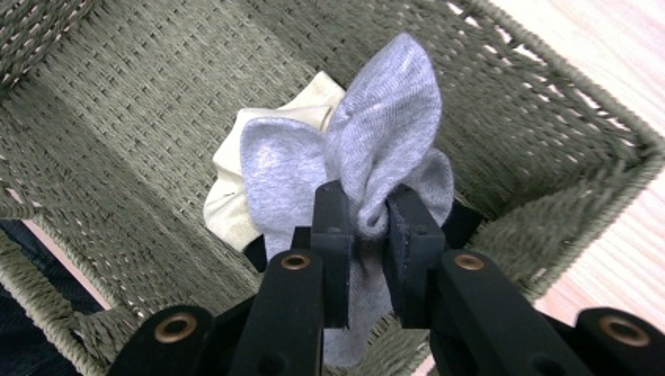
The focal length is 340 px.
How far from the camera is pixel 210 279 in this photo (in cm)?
27.5

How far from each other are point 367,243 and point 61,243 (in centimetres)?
21.9

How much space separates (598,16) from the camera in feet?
0.89

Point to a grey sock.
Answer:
(388, 137)

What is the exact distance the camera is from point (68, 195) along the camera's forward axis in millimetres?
267

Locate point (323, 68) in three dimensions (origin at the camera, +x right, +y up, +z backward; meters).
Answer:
(-0.007, 0.099, -0.283)

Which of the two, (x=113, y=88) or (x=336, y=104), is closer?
(x=336, y=104)

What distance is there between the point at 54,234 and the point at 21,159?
8.8cm

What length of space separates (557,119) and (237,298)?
0.820ft

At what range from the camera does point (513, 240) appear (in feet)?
0.66

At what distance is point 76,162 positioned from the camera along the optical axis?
0.956 feet

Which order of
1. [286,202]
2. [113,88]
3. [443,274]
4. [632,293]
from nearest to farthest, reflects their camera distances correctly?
[443,274]
[286,202]
[632,293]
[113,88]

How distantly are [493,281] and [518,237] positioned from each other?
0.15 meters

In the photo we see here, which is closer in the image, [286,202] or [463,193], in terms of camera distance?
[286,202]

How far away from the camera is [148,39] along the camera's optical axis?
29.5 centimetres

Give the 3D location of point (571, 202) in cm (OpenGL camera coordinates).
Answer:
(12.3, -0.8, -17.4)

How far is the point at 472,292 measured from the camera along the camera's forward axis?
63 millimetres

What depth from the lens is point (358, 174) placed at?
98mm
